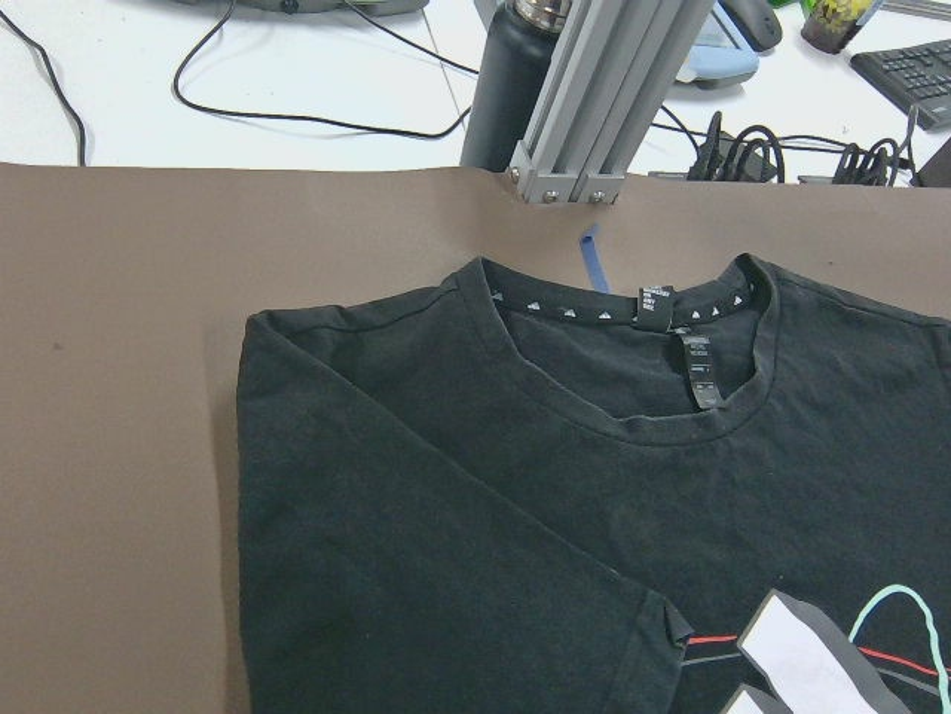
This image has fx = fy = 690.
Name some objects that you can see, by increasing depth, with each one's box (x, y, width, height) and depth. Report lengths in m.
dark green shirt: [238, 256, 713, 458]; 0.306 m
aluminum profile post: [511, 0, 202, 202]; 0.356 m
black water bottle: [461, 0, 110, 173]; 0.398 m
blue tape strip: [580, 223, 31, 70]; 0.423 m
black power adapter: [700, 132, 77, 51]; 0.633 m
blue telephone: [676, 3, 83, 86]; 0.764 m
black keyboard: [850, 40, 101, 91]; 0.907 m

